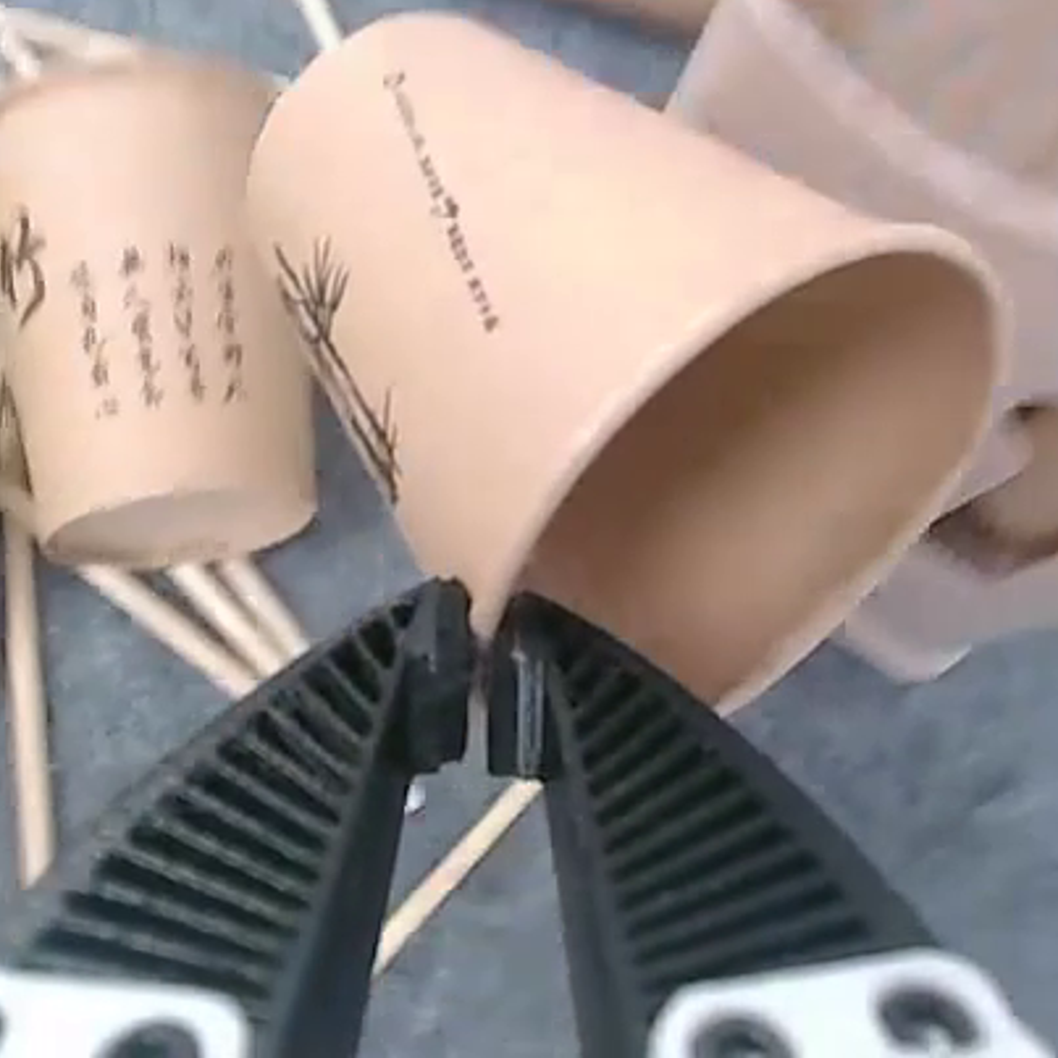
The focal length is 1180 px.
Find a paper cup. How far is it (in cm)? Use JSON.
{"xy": [694, 460], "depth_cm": 19.4}
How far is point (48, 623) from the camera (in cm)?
26.5
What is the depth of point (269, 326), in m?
0.238
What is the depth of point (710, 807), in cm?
9.7
